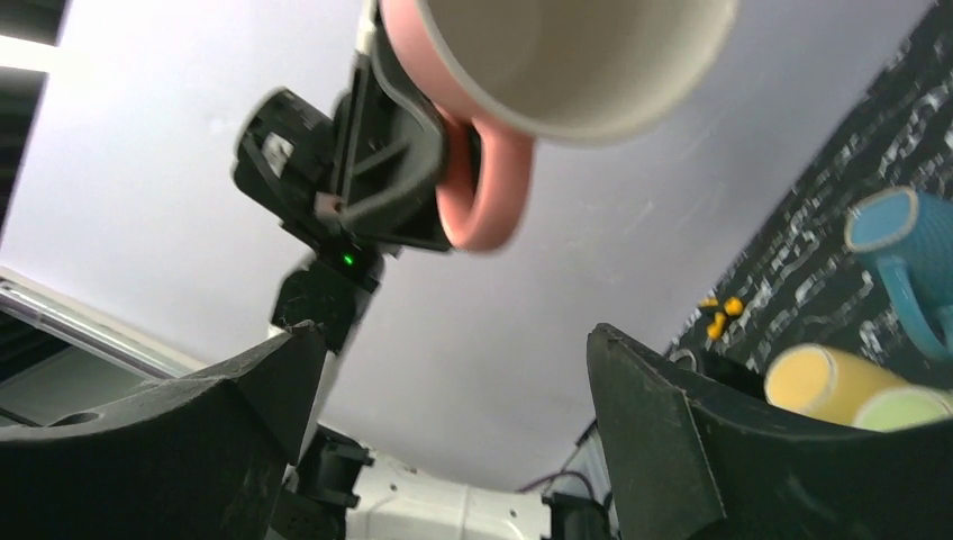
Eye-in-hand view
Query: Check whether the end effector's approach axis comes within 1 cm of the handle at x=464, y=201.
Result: Nope.
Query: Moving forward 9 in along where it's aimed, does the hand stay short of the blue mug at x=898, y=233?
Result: Nope.
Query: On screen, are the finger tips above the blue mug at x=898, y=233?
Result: Nope.
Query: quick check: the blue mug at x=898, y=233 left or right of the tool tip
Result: From what I can see, right.
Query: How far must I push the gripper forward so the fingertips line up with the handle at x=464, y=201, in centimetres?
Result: Around 3.1 cm forward.
